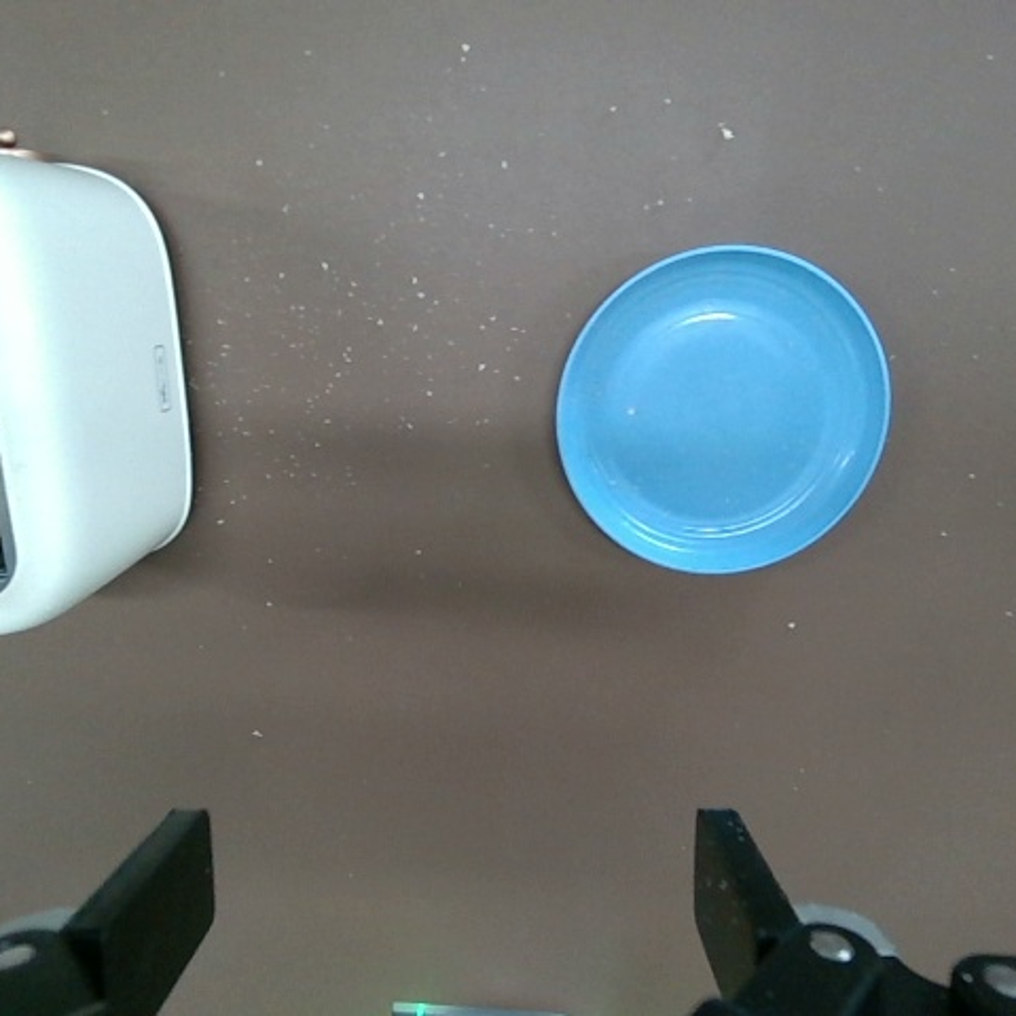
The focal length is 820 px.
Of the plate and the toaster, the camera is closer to the toaster.
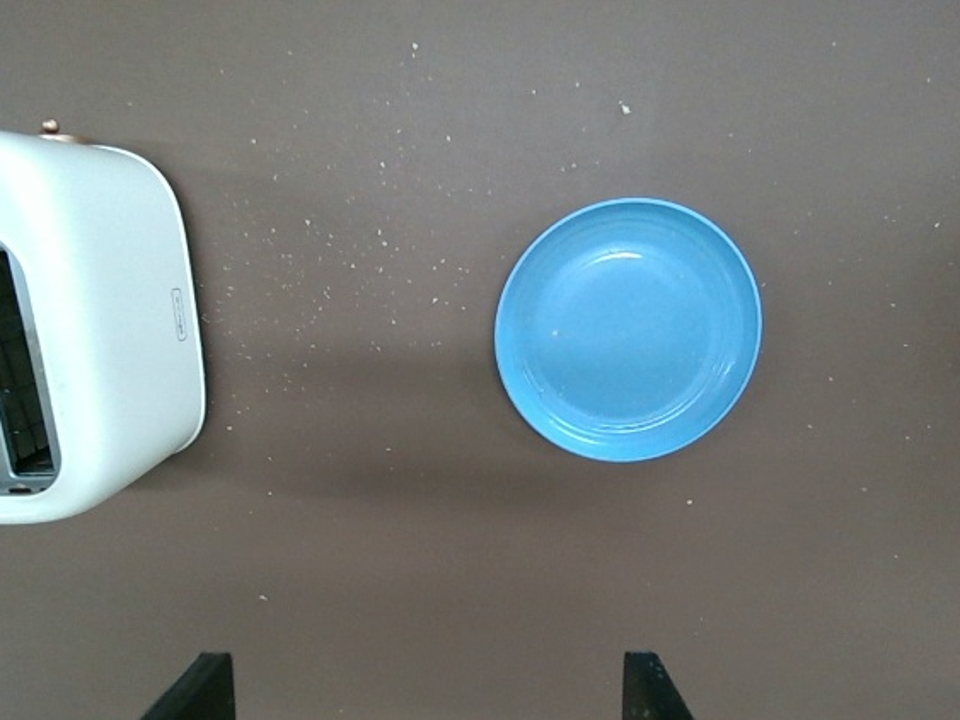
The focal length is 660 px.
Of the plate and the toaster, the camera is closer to the toaster.
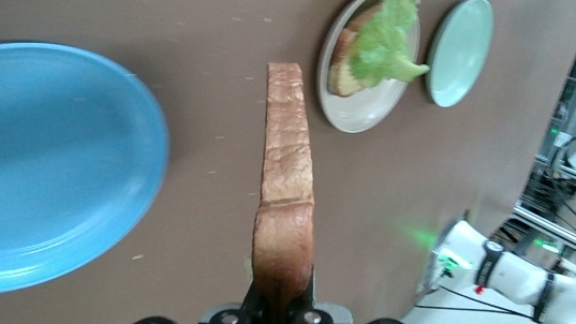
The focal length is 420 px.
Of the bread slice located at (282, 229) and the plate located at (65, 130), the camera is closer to the bread slice.
